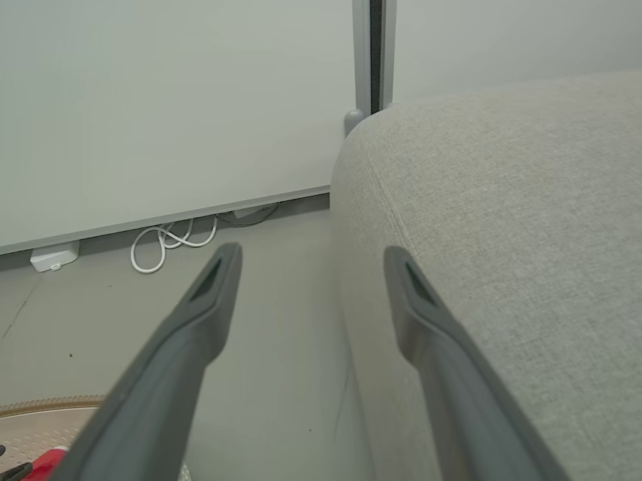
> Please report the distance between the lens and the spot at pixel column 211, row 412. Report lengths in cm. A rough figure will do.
51 centimetres
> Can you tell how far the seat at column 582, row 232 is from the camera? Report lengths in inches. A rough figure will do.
8 inches
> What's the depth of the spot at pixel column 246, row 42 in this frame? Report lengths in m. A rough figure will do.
0.58 metres
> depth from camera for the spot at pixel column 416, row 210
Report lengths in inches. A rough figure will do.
11 inches
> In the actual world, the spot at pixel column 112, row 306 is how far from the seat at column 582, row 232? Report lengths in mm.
747 millimetres
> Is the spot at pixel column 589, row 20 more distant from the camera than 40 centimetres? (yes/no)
yes
